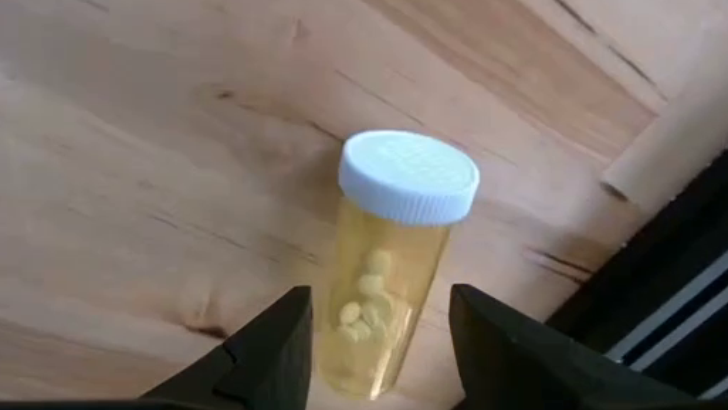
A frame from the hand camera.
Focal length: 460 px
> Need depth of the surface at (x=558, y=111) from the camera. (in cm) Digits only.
11.0
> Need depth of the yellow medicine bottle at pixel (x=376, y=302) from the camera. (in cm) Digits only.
11.3
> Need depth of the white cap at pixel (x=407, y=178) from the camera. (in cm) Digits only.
9.4
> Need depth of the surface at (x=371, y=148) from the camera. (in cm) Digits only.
9.8
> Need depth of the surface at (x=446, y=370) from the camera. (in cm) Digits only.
15.1
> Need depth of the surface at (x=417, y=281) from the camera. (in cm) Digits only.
11.5
